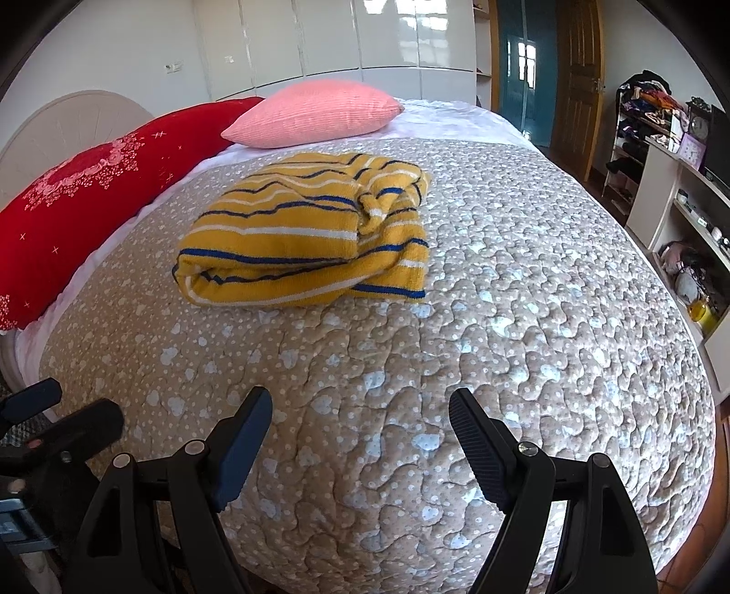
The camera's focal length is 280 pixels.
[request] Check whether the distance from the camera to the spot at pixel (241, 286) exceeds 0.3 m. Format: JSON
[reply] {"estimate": false}
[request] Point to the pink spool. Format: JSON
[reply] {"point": null}
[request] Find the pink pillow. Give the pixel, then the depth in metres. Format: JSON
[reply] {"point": [315, 114], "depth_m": 0.504}
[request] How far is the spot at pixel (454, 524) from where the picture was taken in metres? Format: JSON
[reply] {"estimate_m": 0.112}
